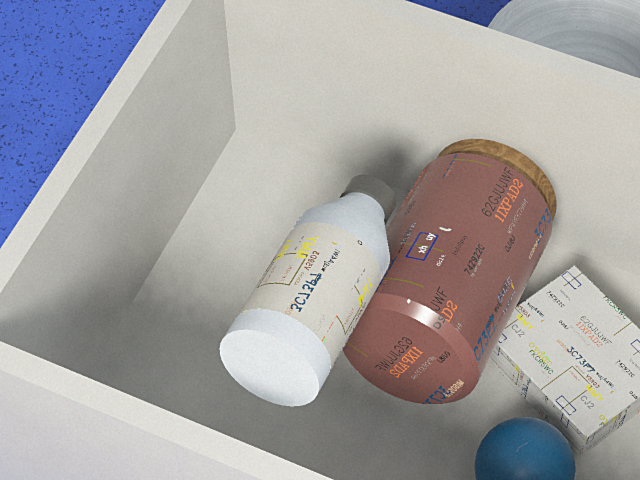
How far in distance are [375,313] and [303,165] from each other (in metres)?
0.202

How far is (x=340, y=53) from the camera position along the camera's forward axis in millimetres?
917

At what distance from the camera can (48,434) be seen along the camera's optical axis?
31.32 inches

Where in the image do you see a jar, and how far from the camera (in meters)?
[453,272], 0.846 meters

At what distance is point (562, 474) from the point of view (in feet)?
2.777

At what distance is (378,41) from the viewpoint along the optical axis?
892 mm

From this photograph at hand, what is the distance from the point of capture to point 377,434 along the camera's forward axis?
911 millimetres

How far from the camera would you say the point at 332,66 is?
3.054 ft

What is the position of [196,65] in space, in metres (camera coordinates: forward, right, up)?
(0.920, -0.074, 0.105)

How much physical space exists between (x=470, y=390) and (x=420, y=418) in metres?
0.066

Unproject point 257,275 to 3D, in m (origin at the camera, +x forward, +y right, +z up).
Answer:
(0.972, -0.040, -0.023)

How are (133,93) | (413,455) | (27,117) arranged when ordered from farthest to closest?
(27,117) > (413,455) > (133,93)

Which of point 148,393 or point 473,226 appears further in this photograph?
point 148,393

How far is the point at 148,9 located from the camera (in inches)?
43.16

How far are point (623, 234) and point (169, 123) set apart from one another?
28.5cm

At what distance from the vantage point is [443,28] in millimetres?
863

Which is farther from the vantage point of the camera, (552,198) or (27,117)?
(27,117)

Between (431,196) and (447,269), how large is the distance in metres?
0.060
